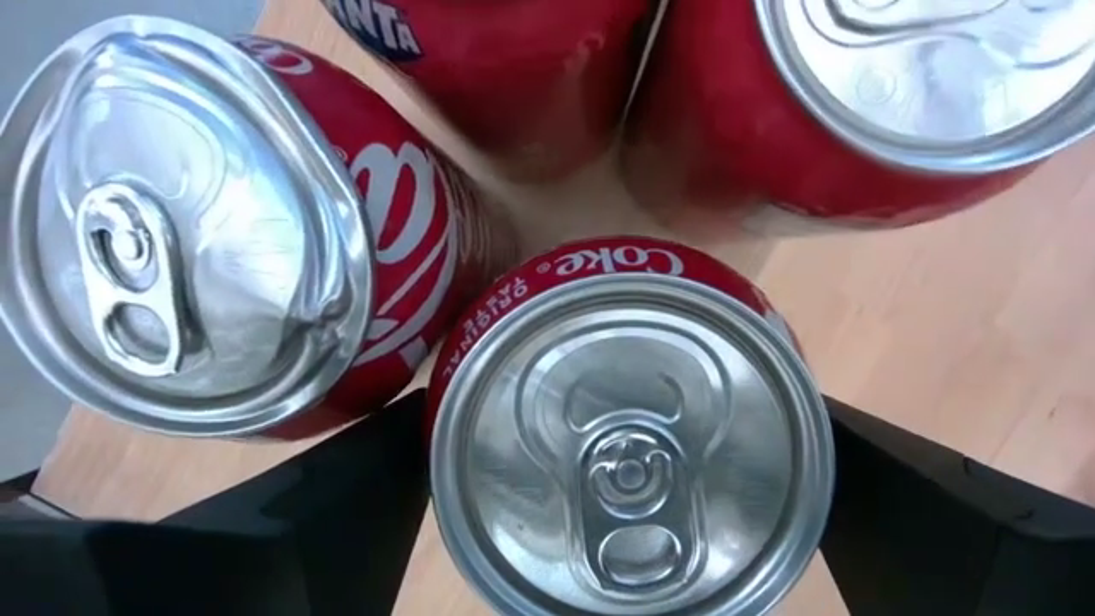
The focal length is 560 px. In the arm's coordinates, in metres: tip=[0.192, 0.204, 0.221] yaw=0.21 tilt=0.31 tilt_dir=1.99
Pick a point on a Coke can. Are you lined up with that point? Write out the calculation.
Coke can: at (625, 449)
Going straight down, the gripper lands at: (603, 410)
Gap right in the picture: about 0.002 m
Gap up in the picture: about 0.002 m
Picture right, in the arm's axes = (cos(yaw), sin(yaw)) = (cos(0.21), sin(0.21)) = (0.978, 0.208)
Picture up, in the arm's axes = (-sin(yaw), cos(yaw)) = (-0.208, 0.978)
Move = gap right * picture right + gap up * picture up = 0.002 * (0.978, 0.208) + 0.002 * (-0.208, 0.978) = (0.002, 0.002) m
New position = tip + move = (0.192, 0.204) + (0.002, 0.002) = (0.194, 0.206) m
Distance to move = sqrt(0.002^2 + 0.002^2) = 0.003 m
Lined up (within 0.02 m)? 0.003 < 0.02, so yes
